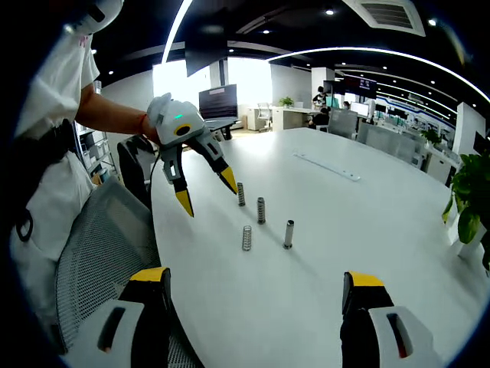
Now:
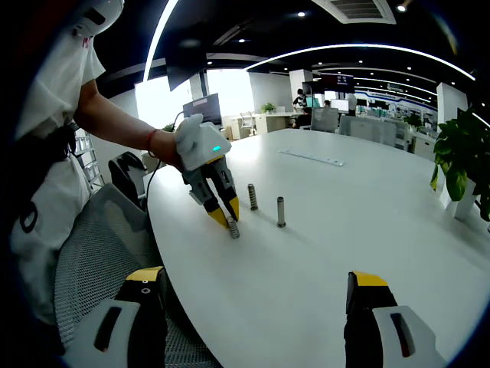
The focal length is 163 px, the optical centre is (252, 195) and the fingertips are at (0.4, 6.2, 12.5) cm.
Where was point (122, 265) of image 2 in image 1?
[124, 265]
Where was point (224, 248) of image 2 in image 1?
[227, 259]
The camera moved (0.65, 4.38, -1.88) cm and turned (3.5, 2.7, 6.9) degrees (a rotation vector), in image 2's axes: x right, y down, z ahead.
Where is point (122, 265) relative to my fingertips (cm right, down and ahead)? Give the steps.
In image 1: (124, 265)
Lens distortion: too large to triangulate
Depth by eye: about 18.2 cm
Right of the camera: about -21.0 cm
Down from the camera: about 11.3 cm
From the fingertips = (right, down, depth) - fingertips = (-21.0, 11.3, 18.2) - (0.4, 6.2, 12.5) = (-21.4, 5.1, 5.7) cm
Is that point where the fingertips would close? no
